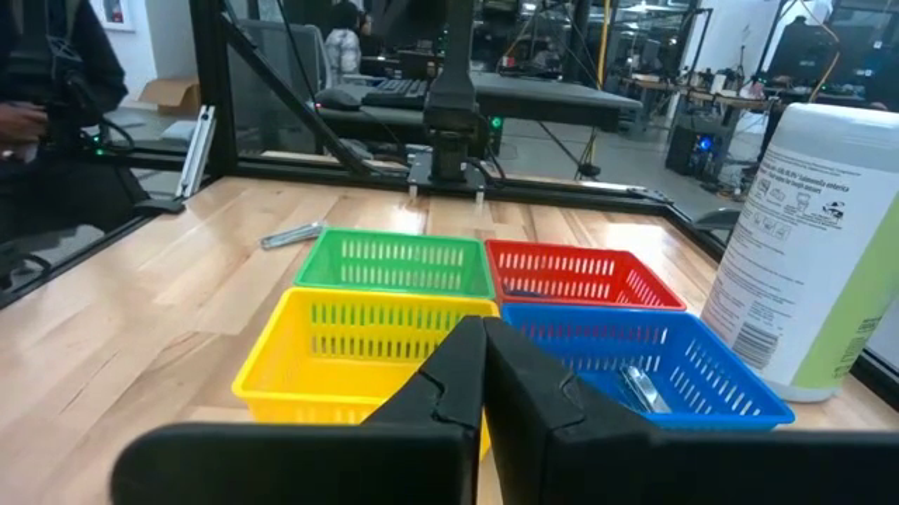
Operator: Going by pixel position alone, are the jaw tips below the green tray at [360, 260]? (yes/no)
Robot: Yes.
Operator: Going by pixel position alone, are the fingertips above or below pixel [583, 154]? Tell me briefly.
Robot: In the image, the fingertips are below pixel [583, 154].
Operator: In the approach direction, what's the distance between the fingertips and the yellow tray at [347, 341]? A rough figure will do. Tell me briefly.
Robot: Close to 200 mm.
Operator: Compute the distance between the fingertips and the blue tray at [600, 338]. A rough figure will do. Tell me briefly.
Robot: Something like 267 mm.
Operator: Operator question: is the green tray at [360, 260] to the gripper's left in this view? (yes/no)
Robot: yes
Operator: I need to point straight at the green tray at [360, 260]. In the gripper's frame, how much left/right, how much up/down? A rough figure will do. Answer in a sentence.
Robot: Move the gripper 94 mm left and 103 mm down.
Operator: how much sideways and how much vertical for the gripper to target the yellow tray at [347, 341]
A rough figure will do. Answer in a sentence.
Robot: Correction is 84 mm left and 124 mm down.
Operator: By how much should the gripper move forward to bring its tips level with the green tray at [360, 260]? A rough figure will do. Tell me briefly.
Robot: 315 mm more.
